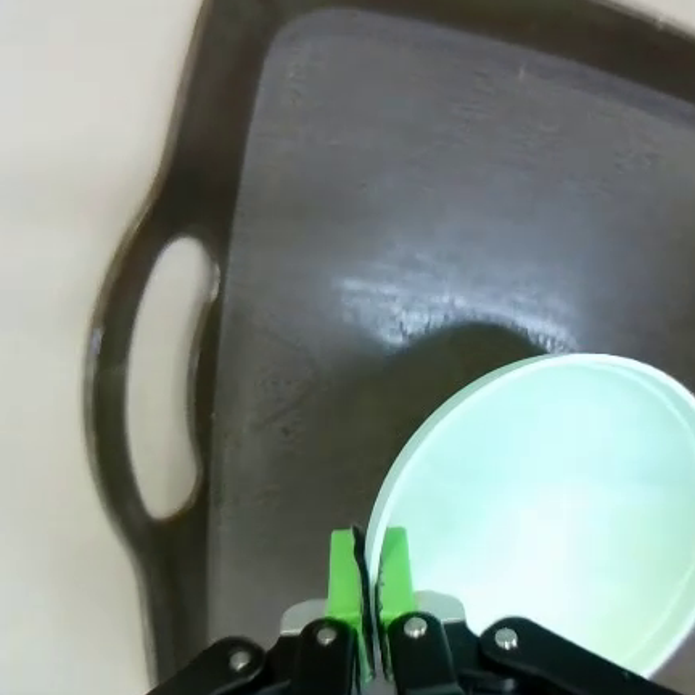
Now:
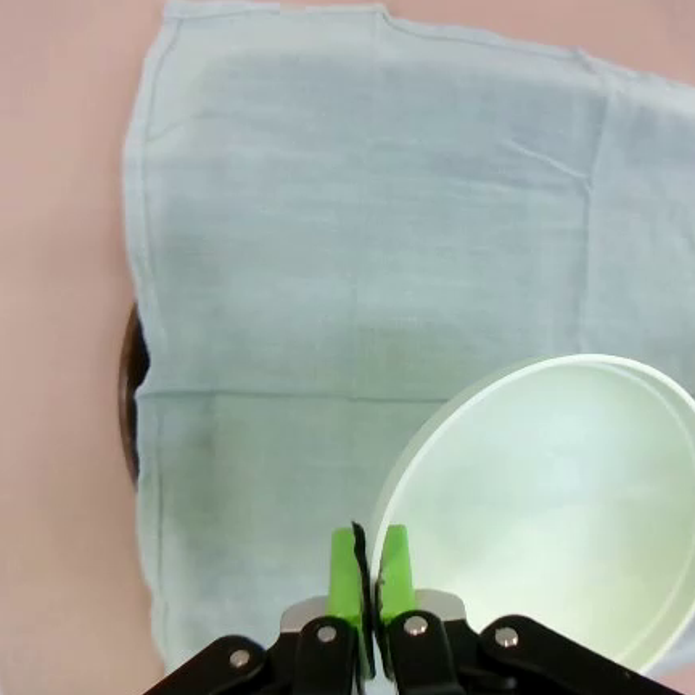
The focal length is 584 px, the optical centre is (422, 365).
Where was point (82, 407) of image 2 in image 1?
[41, 378]
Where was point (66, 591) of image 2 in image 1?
[11, 607]
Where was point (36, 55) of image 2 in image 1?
out of view
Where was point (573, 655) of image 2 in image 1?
on the gripper
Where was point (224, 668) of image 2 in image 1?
on the gripper
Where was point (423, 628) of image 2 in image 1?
on the gripper
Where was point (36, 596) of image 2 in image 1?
out of view
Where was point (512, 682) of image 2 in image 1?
on the gripper
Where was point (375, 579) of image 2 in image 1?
on the gripper
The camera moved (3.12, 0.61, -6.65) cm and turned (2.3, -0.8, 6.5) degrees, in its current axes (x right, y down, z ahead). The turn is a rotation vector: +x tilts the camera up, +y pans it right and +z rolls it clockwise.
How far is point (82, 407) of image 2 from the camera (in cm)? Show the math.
Match in image 1: (41, 378)
Lens distortion: too large to triangulate
Estimated depth ≈ 23.3 cm
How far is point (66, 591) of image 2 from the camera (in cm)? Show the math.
Match in image 1: (11, 607)
Lens distortion: too large to triangulate
Estimated depth ≈ 23.7 cm
